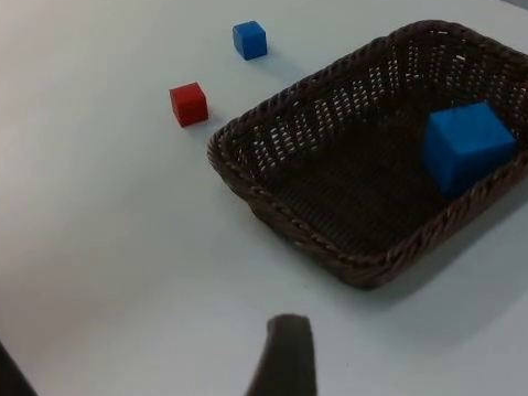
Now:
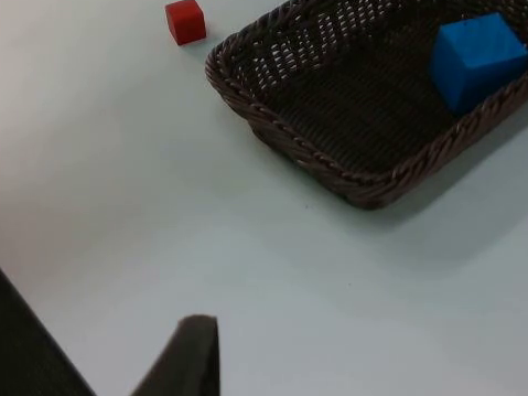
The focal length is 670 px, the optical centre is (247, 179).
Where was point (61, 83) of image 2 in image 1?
[68, 162]
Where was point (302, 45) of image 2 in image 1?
[300, 129]
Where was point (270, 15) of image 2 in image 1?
[269, 102]
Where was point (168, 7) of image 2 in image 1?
[172, 91]
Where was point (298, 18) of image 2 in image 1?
[296, 104]
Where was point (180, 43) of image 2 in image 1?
[183, 125]
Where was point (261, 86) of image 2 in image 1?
[261, 168]
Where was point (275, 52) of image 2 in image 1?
[274, 135]
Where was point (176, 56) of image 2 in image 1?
[180, 137]
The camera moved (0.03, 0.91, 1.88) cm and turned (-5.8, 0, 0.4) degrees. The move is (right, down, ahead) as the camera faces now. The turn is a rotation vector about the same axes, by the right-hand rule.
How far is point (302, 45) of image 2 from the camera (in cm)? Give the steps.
In image 1: (300, 129)
Lens distortion: small
With the camera's turn undone = (300, 129) rotated by (5.8, 0, -0.4) degrees = (300, 60)
Shift in y = 60 - 45 = 15 px
Pixels from centre = 60 - 179 = -119 px
Depth = (focal length * move down - pixels from centre * move ahead) / shift = (670 * 0.91 - (-119) * 1.88) / 15 = (609.7 - (-223.72)) / 15 = 833.42 / 15 = 55.6 cm
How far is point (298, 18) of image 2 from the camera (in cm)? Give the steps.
In image 1: (296, 104)
Lens distortion: small
With the camera's turn undone = (296, 104) rotated by (5.8, 0, -0.4) degrees = (296, 34)
Shift in y = 34 - 18 = 16 px
Pixels from centre = 34 - 179 = -145 px
Depth = (focal length * move down - pixels from centre * move ahead) / shift = (670 * 0.91 - (-145) * 1.88) / 16 = (609.7 - (-272.6)) / 16 = 882.3 / 16 = 55.1 cm
